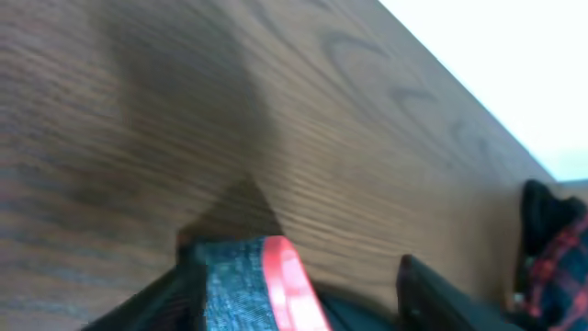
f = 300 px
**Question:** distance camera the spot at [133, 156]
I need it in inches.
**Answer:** 6.1 inches

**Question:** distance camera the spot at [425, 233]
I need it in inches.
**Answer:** 12.8 inches

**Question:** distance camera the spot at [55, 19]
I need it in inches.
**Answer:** 5.6 inches

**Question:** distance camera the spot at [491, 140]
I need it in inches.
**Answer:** 19.9 inches

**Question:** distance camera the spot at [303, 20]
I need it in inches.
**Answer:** 10.0 inches

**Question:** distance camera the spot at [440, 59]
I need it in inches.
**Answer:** 16.3 inches

